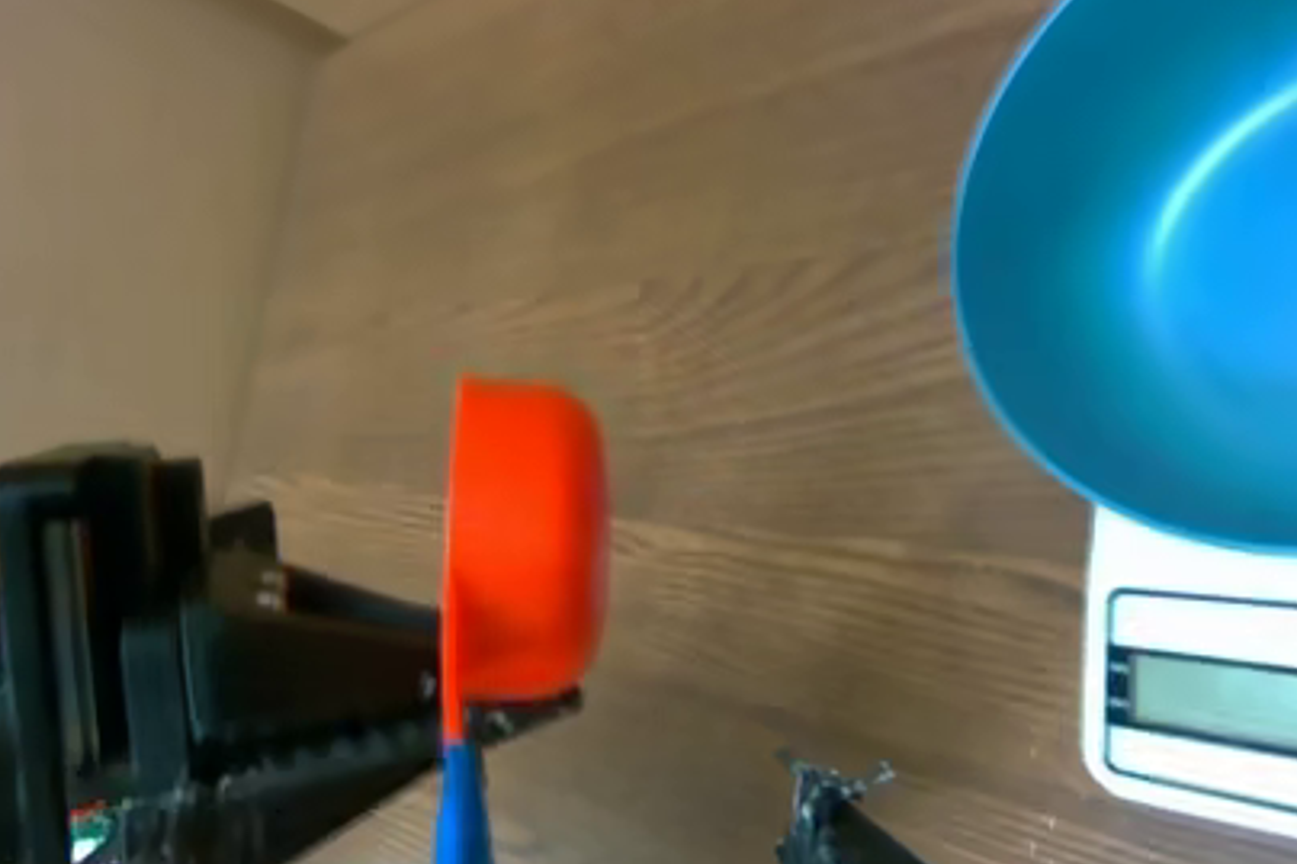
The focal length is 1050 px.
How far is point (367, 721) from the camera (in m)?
0.186
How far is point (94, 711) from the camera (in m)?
0.167
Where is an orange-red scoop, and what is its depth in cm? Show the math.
Pixel: (528, 512)
Edge pixels: (520, 698), (532, 383)
Size in the image = sqrt((532 - 520)**2 + (698 - 383)**2) = 315 px
Real size ~ 5.8 cm
Distance = focal length * real size / size in the image = 1050 * 5.8 / 315 = 19.3 cm
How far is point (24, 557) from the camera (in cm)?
16.2
